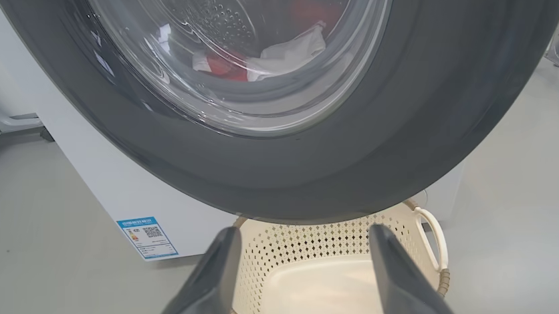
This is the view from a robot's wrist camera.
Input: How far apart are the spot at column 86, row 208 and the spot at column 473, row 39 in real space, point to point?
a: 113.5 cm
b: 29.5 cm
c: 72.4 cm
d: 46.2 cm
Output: c
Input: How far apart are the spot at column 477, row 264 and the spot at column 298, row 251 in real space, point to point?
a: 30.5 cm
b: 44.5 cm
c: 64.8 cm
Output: a
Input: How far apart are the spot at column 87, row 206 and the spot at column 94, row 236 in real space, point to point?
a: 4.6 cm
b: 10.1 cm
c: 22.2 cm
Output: b
